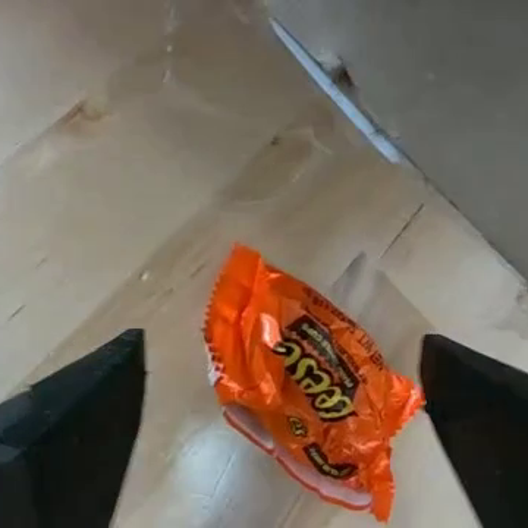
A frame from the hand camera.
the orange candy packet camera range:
13.1 cm
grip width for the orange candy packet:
4.5 cm
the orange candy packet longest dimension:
6.5 cm
